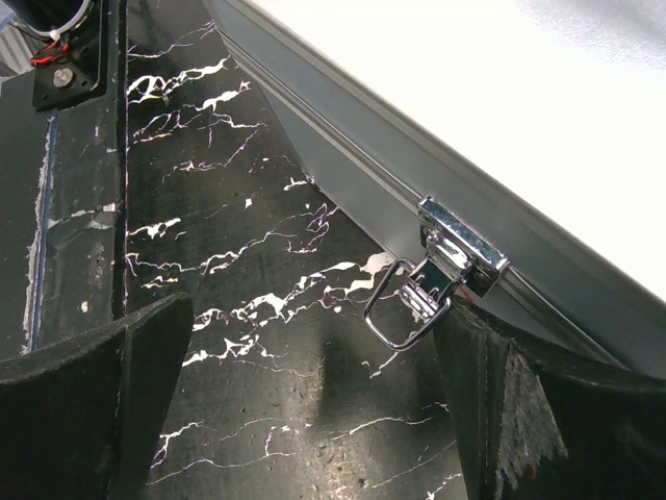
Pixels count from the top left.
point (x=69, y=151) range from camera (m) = 0.342
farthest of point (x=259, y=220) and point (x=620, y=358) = point (x=259, y=220)
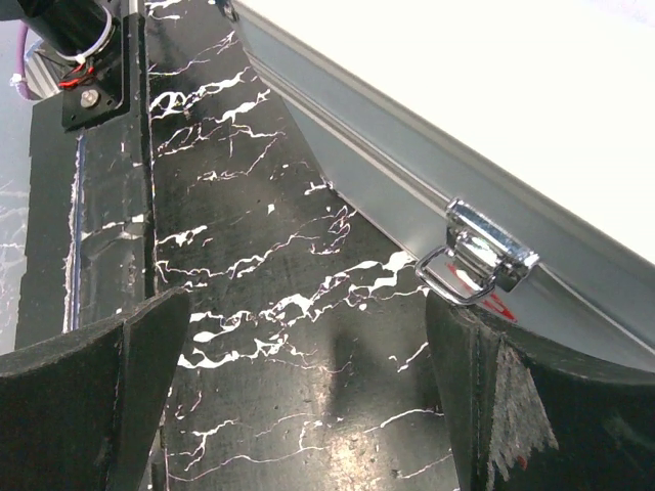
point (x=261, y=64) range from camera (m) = 0.156
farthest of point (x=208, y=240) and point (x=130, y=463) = point (x=208, y=240)
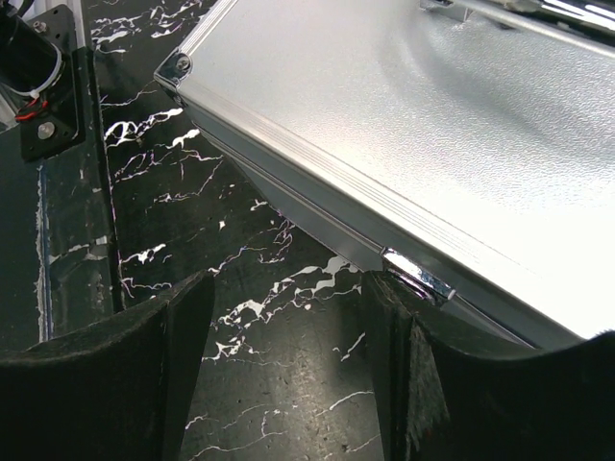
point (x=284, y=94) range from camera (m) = 0.131
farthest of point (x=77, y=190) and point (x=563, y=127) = point (x=77, y=190)
